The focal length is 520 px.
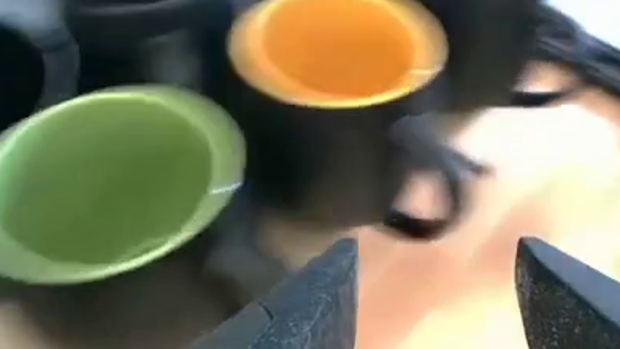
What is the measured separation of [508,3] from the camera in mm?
268

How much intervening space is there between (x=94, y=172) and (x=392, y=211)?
0.14 meters

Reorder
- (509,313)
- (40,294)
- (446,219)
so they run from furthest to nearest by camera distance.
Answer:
1. (509,313)
2. (446,219)
3. (40,294)

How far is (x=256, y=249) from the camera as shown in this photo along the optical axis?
0.19m

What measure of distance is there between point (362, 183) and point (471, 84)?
0.12 m

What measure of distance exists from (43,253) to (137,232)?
36mm

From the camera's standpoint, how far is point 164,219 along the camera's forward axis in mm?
220

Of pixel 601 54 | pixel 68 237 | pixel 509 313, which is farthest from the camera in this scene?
pixel 601 54

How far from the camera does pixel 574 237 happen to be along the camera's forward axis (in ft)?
1.49

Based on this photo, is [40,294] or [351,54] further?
[351,54]

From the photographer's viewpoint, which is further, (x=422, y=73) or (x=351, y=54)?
(x=351, y=54)

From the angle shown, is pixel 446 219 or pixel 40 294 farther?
pixel 446 219

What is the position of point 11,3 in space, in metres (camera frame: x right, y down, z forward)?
(-0.353, -0.205, 0.670)

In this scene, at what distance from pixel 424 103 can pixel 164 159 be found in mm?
111

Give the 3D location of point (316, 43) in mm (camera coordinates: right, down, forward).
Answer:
(4, -64, 255)

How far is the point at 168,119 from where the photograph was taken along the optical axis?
213 mm

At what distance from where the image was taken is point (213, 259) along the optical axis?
0.603 ft

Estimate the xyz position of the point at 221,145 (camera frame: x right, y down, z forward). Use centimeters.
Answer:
(-3.2, -1.1, 19.9)

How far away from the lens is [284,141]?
8.89 inches

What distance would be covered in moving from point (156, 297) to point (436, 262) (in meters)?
0.32

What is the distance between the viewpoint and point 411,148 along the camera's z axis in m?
0.23

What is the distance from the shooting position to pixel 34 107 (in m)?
0.31

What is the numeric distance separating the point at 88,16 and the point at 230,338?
231 mm
